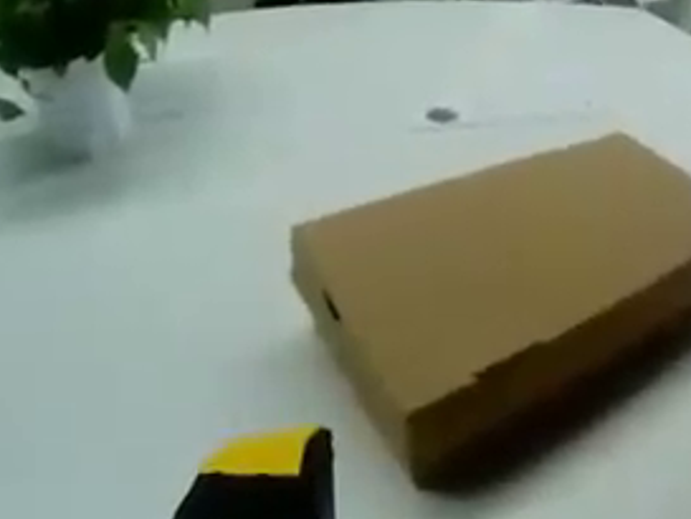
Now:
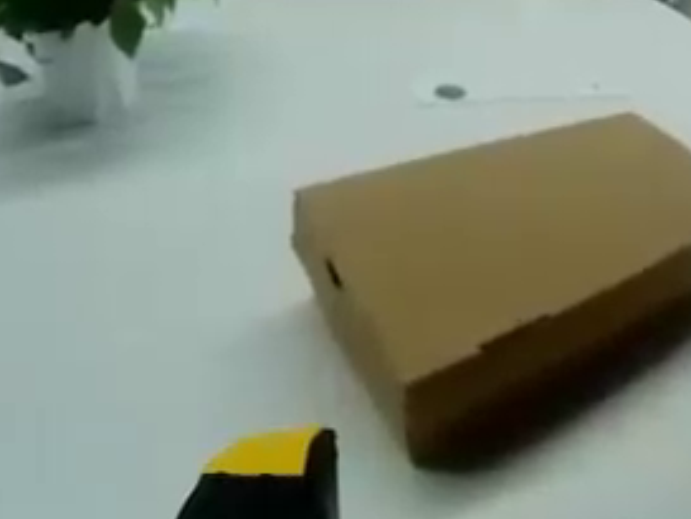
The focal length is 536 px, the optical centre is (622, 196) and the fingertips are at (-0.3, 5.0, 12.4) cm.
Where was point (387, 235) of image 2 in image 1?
[384, 267]
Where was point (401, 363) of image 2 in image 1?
[400, 393]
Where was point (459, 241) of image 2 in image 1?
[453, 272]
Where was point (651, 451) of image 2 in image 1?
[648, 468]
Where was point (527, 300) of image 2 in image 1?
[521, 327]
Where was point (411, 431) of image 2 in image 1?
[412, 457]
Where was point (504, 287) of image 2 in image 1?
[498, 315]
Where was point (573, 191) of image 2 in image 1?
[564, 217]
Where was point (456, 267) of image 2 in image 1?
[451, 298]
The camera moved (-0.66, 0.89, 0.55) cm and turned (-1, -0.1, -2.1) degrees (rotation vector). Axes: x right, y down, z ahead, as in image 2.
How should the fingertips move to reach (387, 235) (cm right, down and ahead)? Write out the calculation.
Same point in image 1: (384, 267)
Lens distortion: too large to triangulate
Depth by eye ≈ 27.4 cm
Right of the camera ≈ -13.0 cm
Down from the camera ≈ 2.1 cm
From the fingertips = (right, down, depth) - fingertips = (-13.0, 2.1, 27.4) - (-0.3, 5.0, 12.4) = (-12.7, -2.9, 15.0) cm
Would closing now pinch that exact spot? no
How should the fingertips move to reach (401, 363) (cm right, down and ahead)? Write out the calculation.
Same point in image 1: (400, 393)
Lens distortion: too large to triangulate
Depth by eye ≈ 21.3 cm
Right of the camera ≈ -9.8 cm
Down from the camera ≈ 7.3 cm
From the fingertips = (right, down, depth) - fingertips = (-9.8, 7.3, 21.3) - (-0.3, 5.0, 12.4) = (-9.5, 2.3, 8.9) cm
Would closing now pinch that exact spot? no
